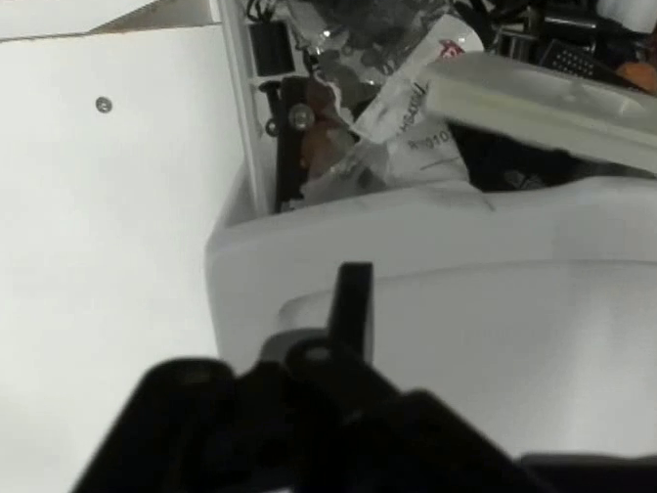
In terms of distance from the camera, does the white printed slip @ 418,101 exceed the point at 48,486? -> no
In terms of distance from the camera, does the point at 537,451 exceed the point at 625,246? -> yes
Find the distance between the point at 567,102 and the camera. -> 20.5 cm
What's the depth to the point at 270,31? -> 22.5 cm
